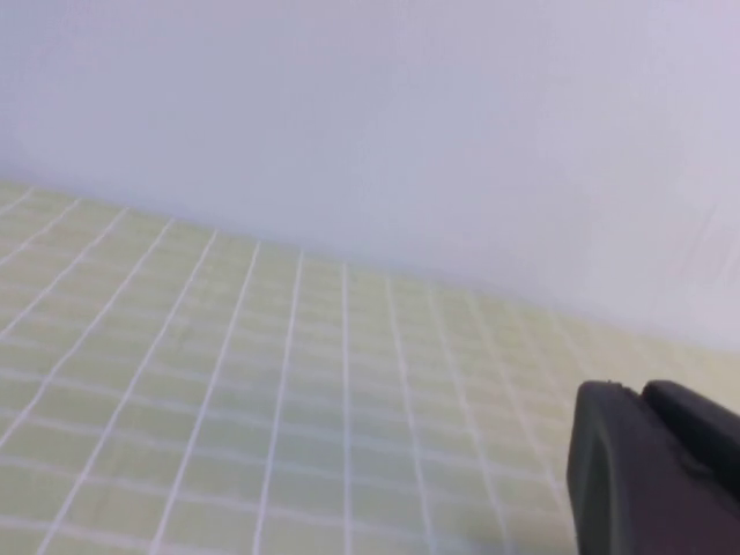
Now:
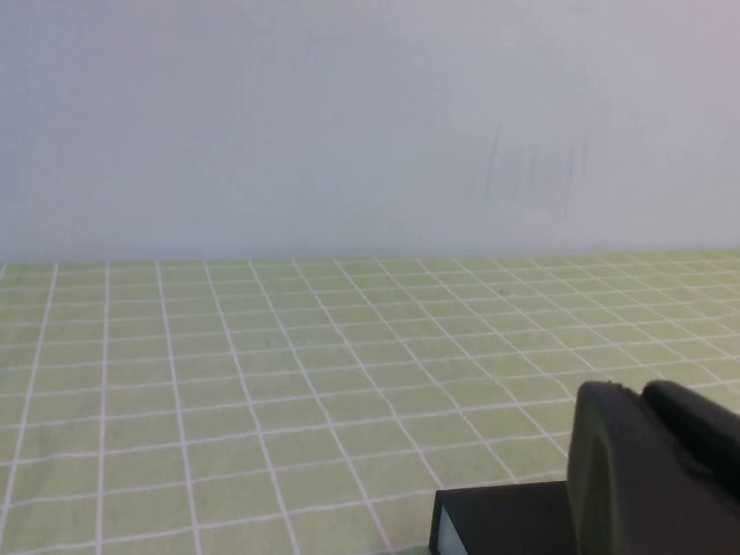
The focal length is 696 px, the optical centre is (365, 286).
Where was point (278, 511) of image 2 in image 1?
[425, 524]
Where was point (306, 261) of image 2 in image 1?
[477, 296]
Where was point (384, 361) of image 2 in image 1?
[543, 413]
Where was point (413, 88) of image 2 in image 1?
[631, 153]
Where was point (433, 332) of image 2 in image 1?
hidden
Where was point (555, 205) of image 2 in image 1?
out of view
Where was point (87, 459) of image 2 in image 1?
[262, 421]
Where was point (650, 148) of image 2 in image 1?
out of view
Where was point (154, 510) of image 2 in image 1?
[314, 485]
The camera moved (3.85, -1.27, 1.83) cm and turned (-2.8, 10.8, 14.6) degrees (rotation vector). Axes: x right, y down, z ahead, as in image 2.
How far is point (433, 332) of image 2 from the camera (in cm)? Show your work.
Match in image 1: hidden, so can't triangulate
Estimated depth ≈ 64.6 cm
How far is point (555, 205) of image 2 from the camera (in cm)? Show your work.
Match in image 1: out of view, so can't triangulate
Estimated depth ≈ 86.3 cm
